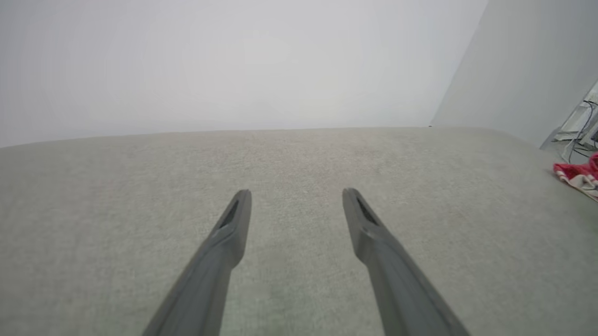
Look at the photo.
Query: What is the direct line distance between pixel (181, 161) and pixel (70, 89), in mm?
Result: 301 mm or so.
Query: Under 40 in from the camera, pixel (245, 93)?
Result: Yes.
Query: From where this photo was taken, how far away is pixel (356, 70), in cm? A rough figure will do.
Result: I'd say 56 cm.
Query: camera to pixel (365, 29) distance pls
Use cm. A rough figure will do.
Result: 50 cm from the camera.
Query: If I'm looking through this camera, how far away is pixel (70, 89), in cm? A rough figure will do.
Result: Close to 39 cm.
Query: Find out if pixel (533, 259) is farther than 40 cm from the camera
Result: No.
